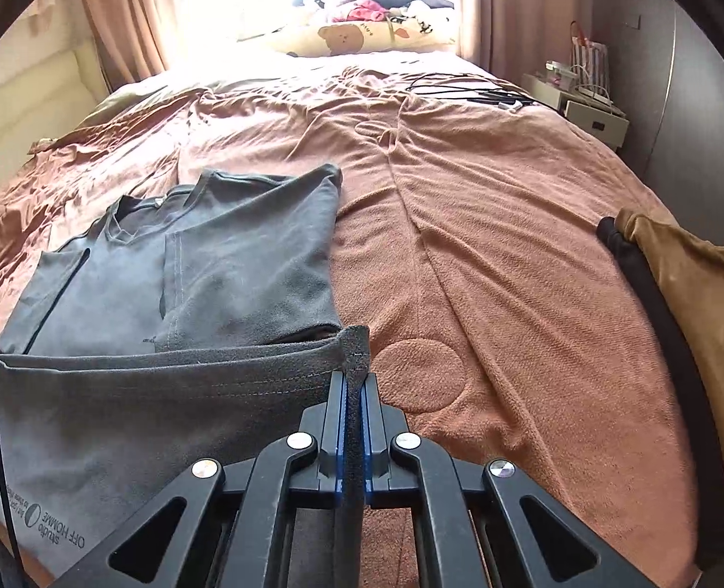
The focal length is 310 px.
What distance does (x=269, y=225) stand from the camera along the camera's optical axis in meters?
0.312

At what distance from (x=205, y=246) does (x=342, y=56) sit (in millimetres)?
1289

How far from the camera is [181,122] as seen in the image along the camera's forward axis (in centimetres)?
63.3

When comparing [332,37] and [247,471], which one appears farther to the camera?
[332,37]

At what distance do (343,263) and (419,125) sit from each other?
31.6 centimetres

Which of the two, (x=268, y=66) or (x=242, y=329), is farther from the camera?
(x=268, y=66)

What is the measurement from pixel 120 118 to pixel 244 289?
1.001 meters

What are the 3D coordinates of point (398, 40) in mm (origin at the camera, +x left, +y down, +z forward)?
(-175, -1176, 1090)

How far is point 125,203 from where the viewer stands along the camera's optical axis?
1.260ft

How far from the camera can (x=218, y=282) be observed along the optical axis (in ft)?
0.844

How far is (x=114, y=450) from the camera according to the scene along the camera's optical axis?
0.444 feet

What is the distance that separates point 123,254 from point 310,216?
0.261 m

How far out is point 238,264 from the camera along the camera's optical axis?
275mm

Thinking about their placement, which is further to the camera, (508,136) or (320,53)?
(320,53)

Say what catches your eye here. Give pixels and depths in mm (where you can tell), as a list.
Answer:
- raised fabric [57, 529]
- nightstand [585, 111]: 853 mm
- shirt [236, 265]: 274 mm
- hem [166, 365]

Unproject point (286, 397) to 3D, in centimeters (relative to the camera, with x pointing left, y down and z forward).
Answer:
(3.3, 4.6, 13.2)

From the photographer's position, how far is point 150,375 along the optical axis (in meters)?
0.133

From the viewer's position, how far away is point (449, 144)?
0.418 meters
